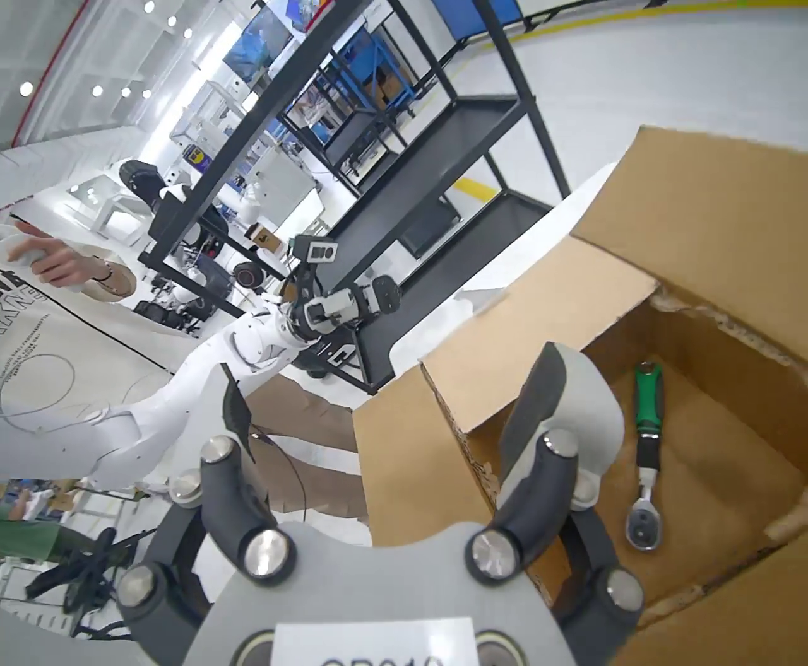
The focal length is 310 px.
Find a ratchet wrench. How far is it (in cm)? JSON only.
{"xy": [646, 454], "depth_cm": 30.2}
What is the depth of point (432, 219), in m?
1.692
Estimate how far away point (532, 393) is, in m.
0.090
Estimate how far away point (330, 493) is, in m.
0.883
